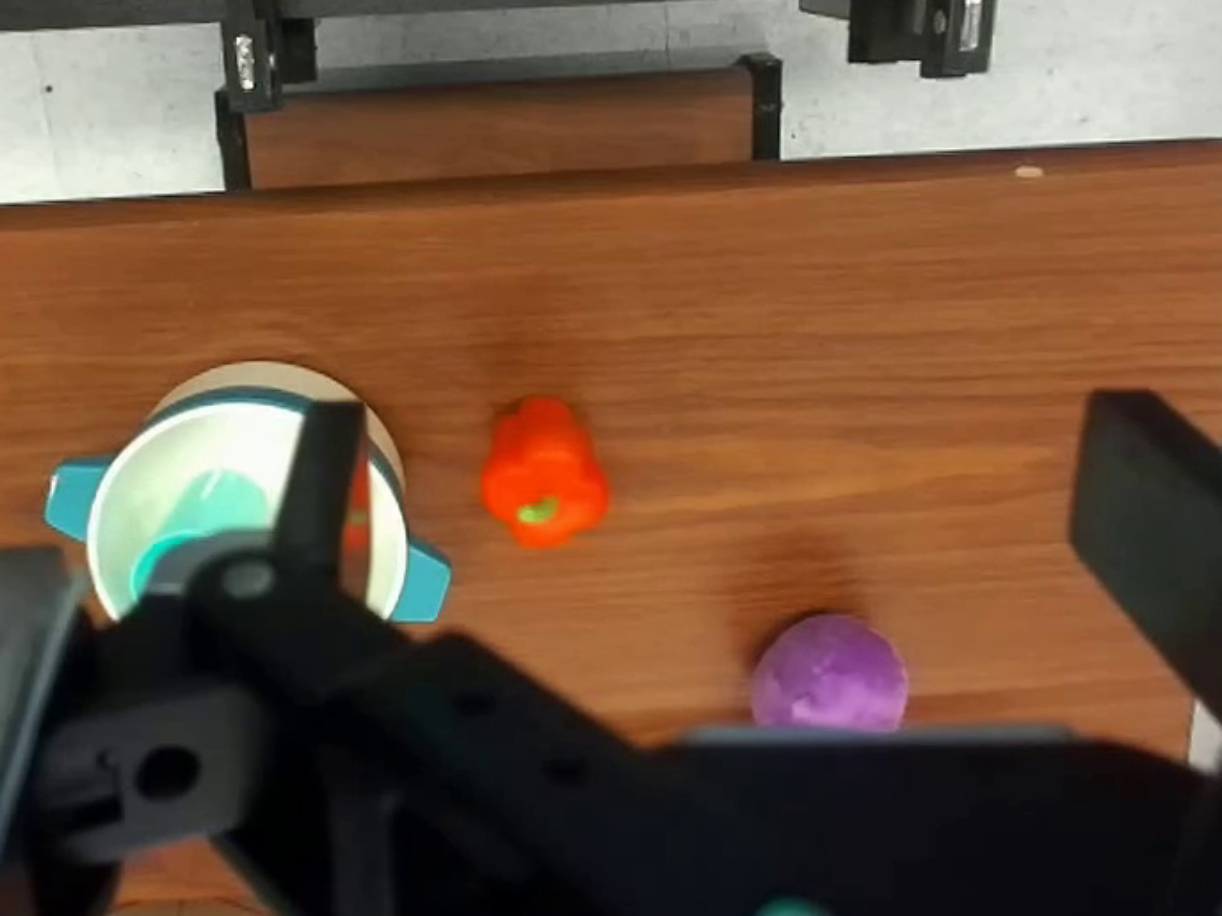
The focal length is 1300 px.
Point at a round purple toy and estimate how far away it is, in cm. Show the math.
Pixel: (829, 673)
Edges: (757, 666), (906, 676)
Apparent span = √((906 - 757)² + (676 - 666)²) = 149 px
Real span ≈ 6.3 cm
Depth = focal length · real span / apparent span = 1300 · 6.3 / 149 = 55.0 cm
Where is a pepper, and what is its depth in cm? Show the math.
Pixel: (545, 495)
Edges: (507, 414), (571, 535)
Apparent span = √((571 - 507)² + (535 - 414)²) = 137 px
Real span ≈ 5.7 cm
Depth = focal length · real span / apparent span = 1300 · 5.7 / 137 = 54.1 cm
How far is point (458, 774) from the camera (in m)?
0.08
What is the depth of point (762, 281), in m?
0.55
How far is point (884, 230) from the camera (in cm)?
54.0
